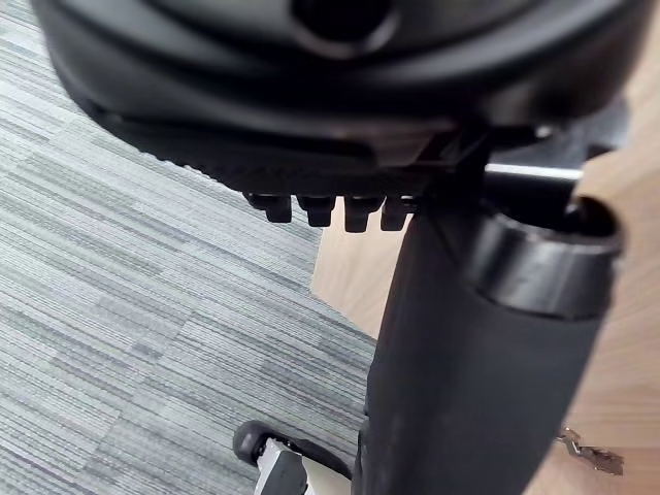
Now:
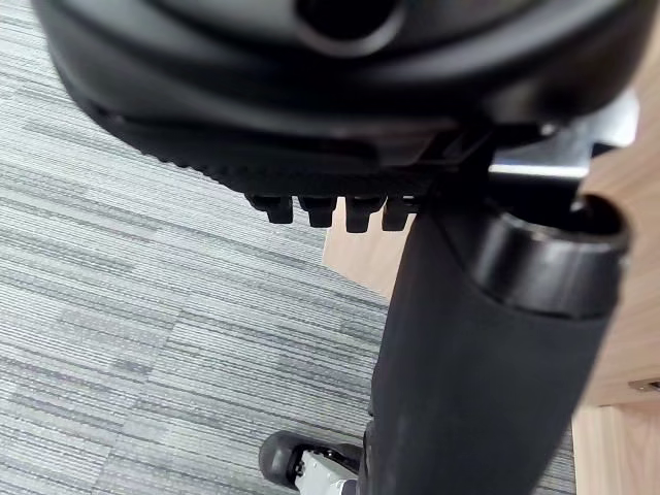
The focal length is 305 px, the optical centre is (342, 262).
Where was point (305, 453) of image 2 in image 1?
[269, 439]
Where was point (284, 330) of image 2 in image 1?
[271, 340]
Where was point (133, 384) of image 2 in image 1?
[146, 364]
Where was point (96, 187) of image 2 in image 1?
[143, 200]
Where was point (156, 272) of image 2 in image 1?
[178, 277]
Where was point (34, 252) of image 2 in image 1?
[86, 247]
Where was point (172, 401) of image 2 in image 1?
[173, 383]
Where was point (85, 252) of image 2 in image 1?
[125, 253]
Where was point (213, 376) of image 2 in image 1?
[209, 369]
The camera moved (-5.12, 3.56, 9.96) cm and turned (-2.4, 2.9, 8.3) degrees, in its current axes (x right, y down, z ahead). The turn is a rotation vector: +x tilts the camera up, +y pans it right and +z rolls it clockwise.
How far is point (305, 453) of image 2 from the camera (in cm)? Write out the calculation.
Same point in image 1: (269, 439)
Lens distortion: small
Corrected for the turn = (269, 439) rotated by (2.4, -2.9, -8.3) degrees = (280, 434)
Shift in x = 280 - 305 = -25 px
Pixels from centre = 280 - 342 = -62 px
Depth = (focal length * move right - pixels from centre * move ahead) / shift = (305 * (-5.12) - (-62) * 9.96) / (-25) = (-1561.6 - (-617.52)) / (-25) = -944.08 / (-25) = 37.8 cm
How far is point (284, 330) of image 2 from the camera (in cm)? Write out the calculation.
Same point in image 1: (271, 340)
Lens distortion: small
Corrected for the turn = (271, 340) rotated by (2.4, -2.9, -8.3) degrees = (267, 338)
Shift in x = 267 - 284 = -17 px
Pixels from centre = 267 - 342 = -75 px
Depth = (focal length * move right - pixels from centre * move ahead) / shift = (305 * (-5.12) - (-75) * 9.96) / (-17) = (-1561.6 - (-747)) / (-17) = -814.6 / (-17) = 47.9 cm
